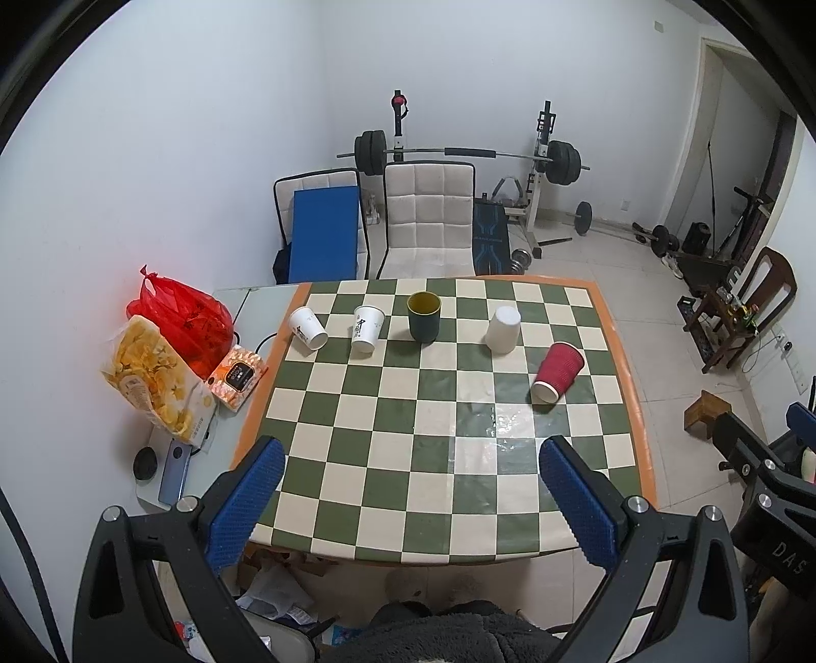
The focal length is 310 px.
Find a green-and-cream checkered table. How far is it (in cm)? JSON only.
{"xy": [449, 459], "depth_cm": 54.3}
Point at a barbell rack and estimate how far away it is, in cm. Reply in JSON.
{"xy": [459, 152], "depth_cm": 172.0}
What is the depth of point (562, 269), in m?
1.977
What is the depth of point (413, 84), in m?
1.564
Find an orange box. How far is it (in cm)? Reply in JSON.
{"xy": [236, 377], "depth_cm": 60.7}
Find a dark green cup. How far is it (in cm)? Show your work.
Pixel: (424, 315)
Opposite edges: (424, 290), (424, 343)
Span in pixels = 343 − 290 = 53 px
True span ≈ 11.7 cm
Depth = focal length × true span / span in pixels = 310 × 11.7 / 53 = 68.4 cm
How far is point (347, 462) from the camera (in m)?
0.546
